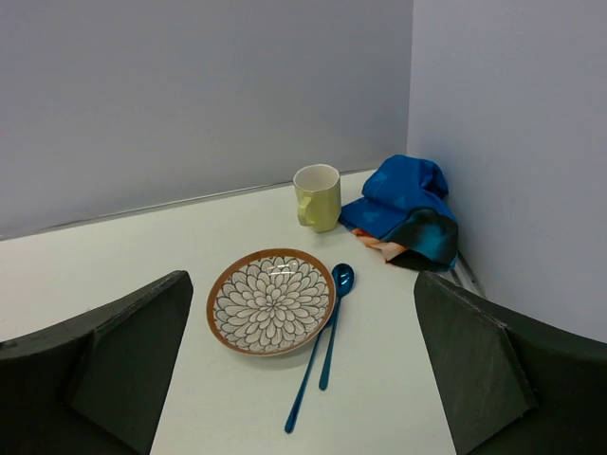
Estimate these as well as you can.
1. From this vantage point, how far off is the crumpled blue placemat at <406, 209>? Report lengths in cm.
66.0 cm
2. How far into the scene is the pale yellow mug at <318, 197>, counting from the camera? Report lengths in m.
0.650 m
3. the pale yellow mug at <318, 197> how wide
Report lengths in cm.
8.0 cm
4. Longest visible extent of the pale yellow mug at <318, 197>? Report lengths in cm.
12.8 cm
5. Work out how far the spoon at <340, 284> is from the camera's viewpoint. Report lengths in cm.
61.1 cm
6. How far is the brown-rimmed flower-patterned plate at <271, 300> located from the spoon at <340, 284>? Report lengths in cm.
11.5 cm
